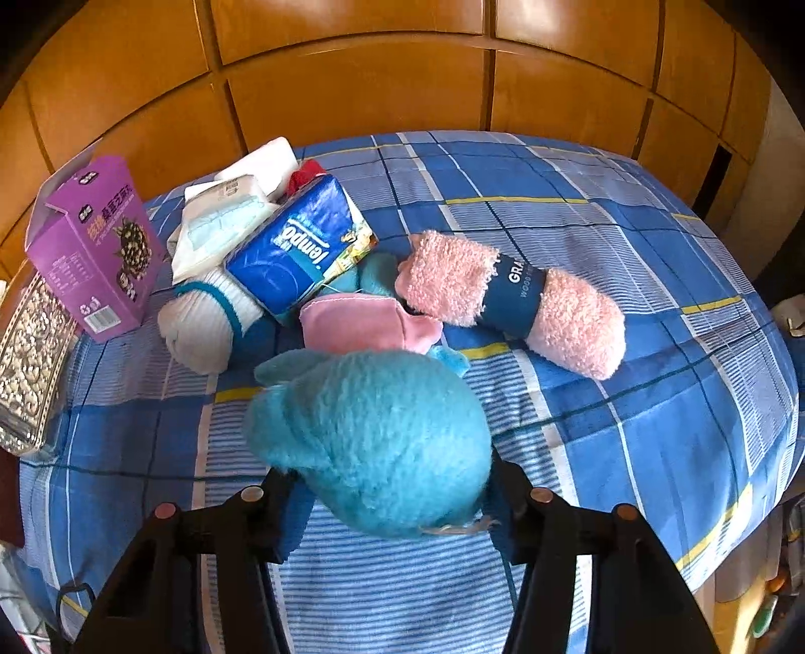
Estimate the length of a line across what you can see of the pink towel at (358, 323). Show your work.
Actual span ≈ 6.4 cm
Opposite edges: (301, 323), (441, 323)
Apparent span = 441 - 301 = 140 px
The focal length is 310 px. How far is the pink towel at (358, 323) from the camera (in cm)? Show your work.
Depth = focal length · actual span / apparent span = 310 · 6.4 / 140 = 14.2 cm
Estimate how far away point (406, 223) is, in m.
0.229
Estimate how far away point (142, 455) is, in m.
0.125
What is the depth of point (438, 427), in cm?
7.8
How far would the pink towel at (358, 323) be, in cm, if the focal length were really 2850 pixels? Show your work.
Depth = focal length · actual span / apparent span = 2850 · 6.4 / 140 = 130.3 cm
